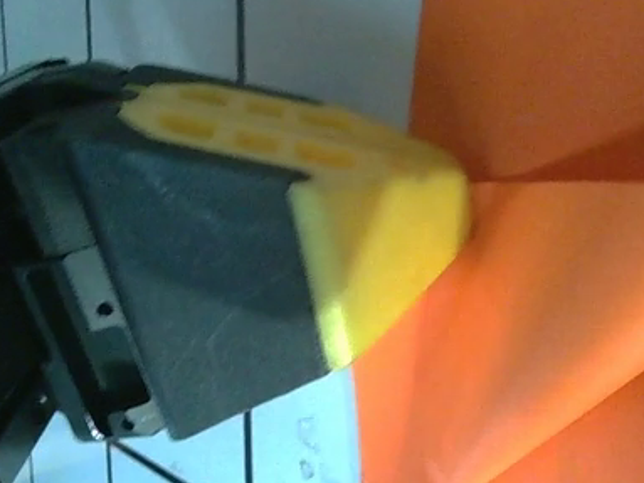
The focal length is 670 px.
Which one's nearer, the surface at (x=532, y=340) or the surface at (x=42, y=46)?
The surface at (x=532, y=340)
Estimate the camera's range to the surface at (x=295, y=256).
10cm
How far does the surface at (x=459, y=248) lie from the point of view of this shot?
13cm
